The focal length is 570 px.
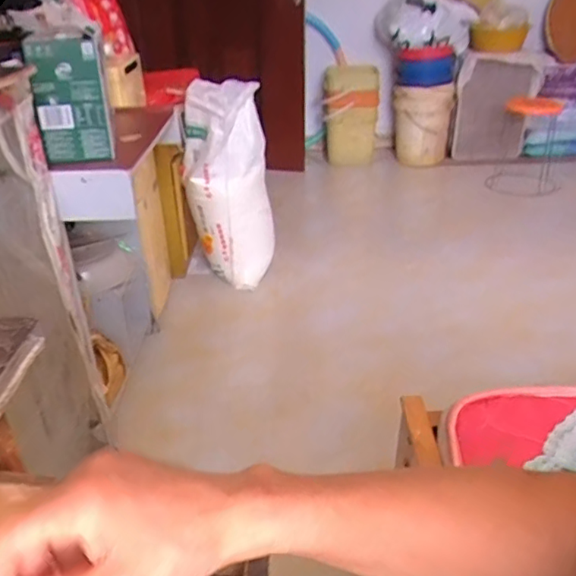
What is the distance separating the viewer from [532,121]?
216.8 centimetres

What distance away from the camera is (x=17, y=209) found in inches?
35.16

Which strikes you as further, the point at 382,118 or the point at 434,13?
the point at 382,118

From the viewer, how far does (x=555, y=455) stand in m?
0.830

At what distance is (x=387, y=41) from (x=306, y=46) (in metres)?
0.338

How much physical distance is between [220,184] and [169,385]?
0.659 m

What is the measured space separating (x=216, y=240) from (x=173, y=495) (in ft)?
5.464

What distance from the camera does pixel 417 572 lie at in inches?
12.91

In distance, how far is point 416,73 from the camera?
2.426 m

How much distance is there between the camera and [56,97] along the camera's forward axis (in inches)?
40.03

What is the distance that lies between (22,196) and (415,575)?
822mm

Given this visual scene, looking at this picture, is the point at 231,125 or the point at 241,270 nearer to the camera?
the point at 231,125

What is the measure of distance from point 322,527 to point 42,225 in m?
0.847

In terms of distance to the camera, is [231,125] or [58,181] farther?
[231,125]

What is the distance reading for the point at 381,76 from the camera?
8.138 feet

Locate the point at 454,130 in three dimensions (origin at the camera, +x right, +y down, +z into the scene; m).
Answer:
(0.702, -0.661, 2.408)

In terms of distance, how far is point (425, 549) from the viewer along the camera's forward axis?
0.323 metres

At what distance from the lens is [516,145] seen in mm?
2313

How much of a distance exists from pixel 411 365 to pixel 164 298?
83.9cm

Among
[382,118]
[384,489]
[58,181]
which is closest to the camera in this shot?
[384,489]

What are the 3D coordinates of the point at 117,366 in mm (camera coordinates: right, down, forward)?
(-438, 203, 1448)

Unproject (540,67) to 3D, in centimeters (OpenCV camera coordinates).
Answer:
(82.1, -71.5, 186.5)

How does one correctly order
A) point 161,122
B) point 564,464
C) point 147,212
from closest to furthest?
point 564,464 → point 161,122 → point 147,212
